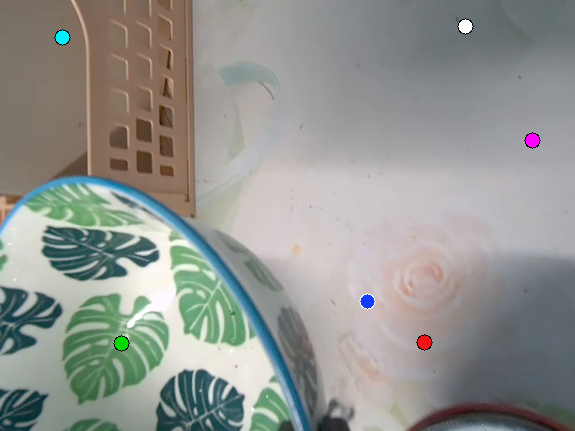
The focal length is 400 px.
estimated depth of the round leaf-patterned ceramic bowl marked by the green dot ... 15.5 cm.
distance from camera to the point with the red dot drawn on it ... 24.3 cm.
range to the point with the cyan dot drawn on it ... 26.3 cm.
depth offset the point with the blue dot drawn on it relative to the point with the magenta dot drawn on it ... 4.3 cm.
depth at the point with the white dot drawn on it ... 23.3 cm.
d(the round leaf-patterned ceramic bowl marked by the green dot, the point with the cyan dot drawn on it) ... 20.4 cm.
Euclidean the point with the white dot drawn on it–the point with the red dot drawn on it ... 17.8 cm.
